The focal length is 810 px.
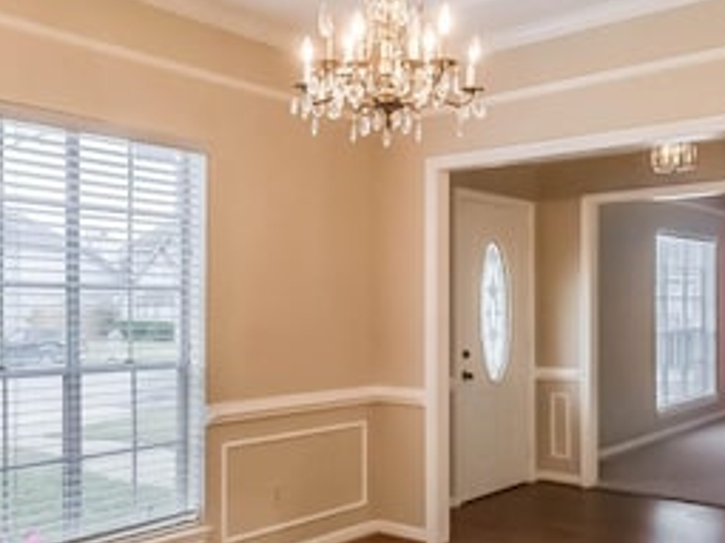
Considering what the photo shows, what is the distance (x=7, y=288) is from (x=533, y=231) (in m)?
4.42

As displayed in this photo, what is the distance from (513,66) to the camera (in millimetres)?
4629

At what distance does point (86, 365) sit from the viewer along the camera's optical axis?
12.0 ft

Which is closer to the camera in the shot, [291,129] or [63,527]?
[63,527]

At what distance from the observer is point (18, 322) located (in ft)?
11.2

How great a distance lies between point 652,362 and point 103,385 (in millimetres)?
6310

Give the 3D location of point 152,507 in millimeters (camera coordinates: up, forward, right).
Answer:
(-1174, 3907, -1041)

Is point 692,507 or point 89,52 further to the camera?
point 692,507

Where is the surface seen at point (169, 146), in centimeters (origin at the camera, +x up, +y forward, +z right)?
(60, 401, -95)

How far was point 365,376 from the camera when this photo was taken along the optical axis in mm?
5060

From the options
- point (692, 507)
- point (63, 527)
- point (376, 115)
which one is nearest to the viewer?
point (376, 115)

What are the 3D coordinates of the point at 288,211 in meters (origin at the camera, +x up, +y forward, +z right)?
(0.32, 4.62, -0.42)

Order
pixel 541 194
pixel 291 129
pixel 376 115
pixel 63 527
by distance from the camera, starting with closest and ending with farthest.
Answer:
pixel 376 115
pixel 63 527
pixel 291 129
pixel 541 194

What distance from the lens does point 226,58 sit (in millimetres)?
4321

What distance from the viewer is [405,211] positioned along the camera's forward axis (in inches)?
199

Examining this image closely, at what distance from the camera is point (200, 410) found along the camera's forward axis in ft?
13.4

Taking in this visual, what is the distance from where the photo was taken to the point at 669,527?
518cm

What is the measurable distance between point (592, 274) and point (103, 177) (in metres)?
4.12

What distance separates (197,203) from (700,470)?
511 cm

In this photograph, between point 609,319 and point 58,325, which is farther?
point 609,319

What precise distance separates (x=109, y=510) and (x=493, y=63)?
316cm

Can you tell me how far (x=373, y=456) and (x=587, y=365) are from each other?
2242 millimetres

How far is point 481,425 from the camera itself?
20.0 feet
